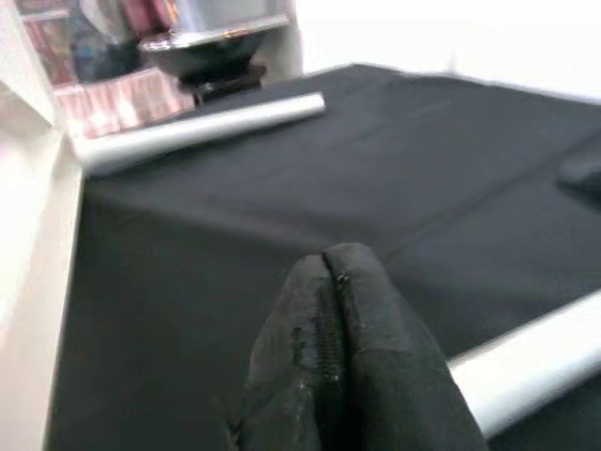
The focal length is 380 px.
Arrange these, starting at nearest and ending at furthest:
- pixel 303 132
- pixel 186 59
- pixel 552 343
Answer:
pixel 552 343
pixel 303 132
pixel 186 59

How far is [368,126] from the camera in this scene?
525 mm

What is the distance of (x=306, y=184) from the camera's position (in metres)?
0.399

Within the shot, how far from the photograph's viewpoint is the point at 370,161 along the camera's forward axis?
431 millimetres

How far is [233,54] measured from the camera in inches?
39.13

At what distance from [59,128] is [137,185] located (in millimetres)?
97

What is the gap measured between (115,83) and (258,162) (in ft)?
3.039

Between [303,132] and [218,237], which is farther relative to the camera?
[303,132]

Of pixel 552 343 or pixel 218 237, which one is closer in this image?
pixel 552 343

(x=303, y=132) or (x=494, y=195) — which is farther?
(x=303, y=132)

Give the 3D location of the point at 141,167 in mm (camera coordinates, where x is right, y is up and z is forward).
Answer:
(-210, 76, 491)

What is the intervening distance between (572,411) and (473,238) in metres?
0.142

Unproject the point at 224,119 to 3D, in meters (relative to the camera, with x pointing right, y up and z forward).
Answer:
(-0.116, 0.157, 0.557)

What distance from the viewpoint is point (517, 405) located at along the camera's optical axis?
0.557 ft

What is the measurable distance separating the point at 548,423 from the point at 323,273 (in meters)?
0.160

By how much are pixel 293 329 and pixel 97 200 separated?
42.7 cm

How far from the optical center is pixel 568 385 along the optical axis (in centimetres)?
17.8

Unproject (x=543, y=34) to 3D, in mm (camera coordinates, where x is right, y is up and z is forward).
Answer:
(345, 279, 546)

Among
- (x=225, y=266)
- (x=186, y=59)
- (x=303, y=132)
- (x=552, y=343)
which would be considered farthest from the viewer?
(x=186, y=59)

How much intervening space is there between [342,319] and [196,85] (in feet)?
3.568

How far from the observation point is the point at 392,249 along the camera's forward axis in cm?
29.1

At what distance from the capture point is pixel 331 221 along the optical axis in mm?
333

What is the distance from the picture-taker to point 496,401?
168 millimetres
